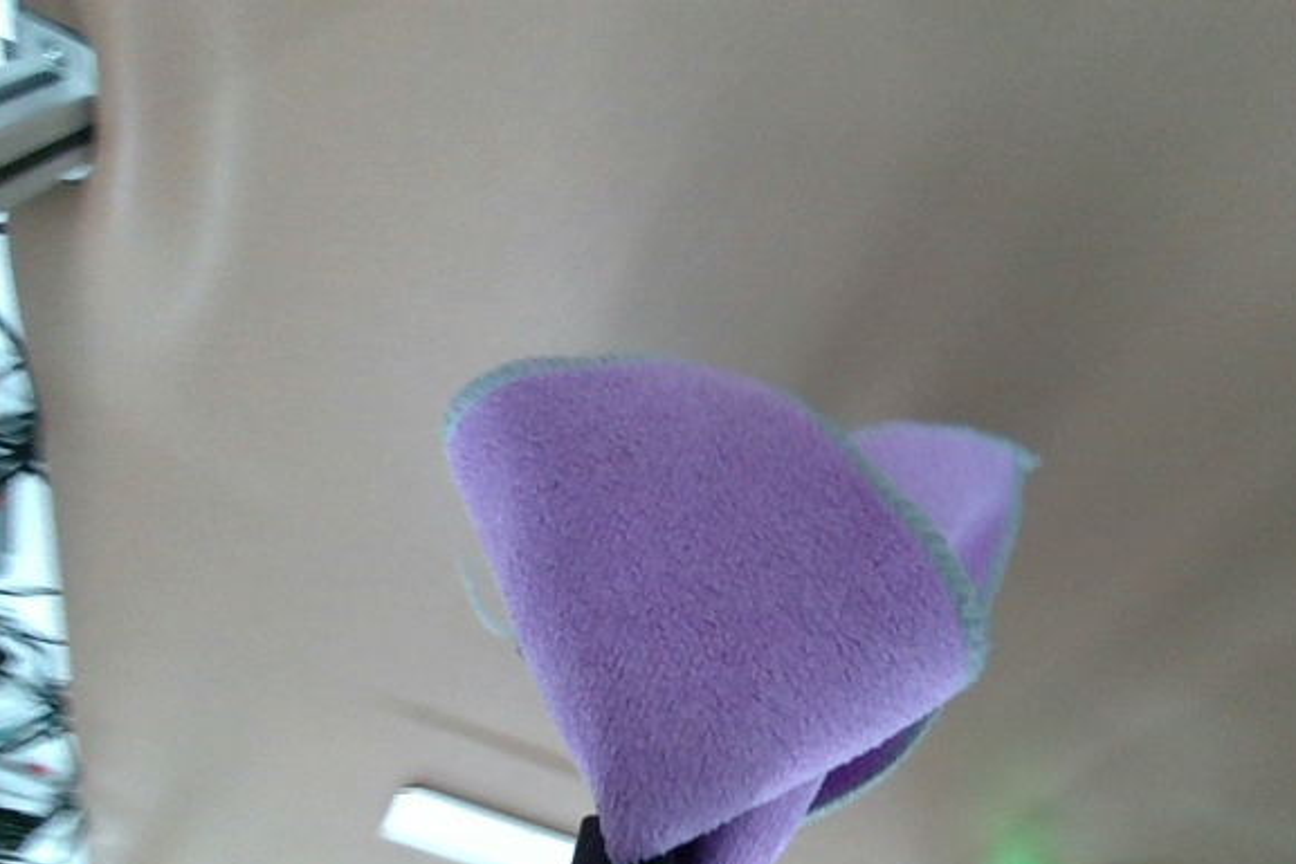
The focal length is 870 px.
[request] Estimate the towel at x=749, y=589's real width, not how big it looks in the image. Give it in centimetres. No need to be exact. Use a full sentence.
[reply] A grasp on the towel at x=749, y=589 requires a jaw opening of about 8 centimetres.
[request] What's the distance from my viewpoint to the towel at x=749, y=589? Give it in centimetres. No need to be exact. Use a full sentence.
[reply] The towel at x=749, y=589 sits 15 centimetres from the camera.
